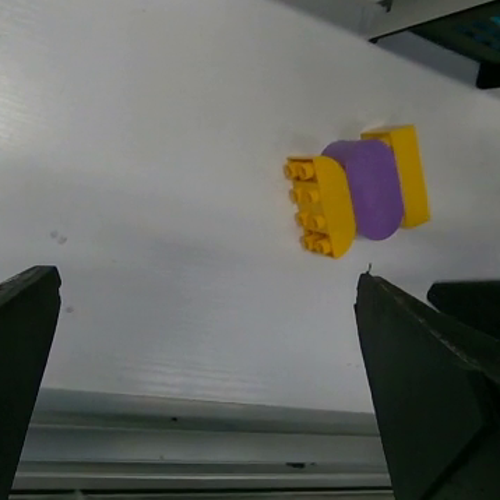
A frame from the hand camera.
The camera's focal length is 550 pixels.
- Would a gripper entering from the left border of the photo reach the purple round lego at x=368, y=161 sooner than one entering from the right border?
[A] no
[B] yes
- [A] no
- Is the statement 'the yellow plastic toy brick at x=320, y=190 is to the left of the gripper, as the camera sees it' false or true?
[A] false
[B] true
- [A] false
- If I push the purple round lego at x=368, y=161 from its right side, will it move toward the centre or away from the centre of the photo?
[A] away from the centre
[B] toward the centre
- [B] toward the centre
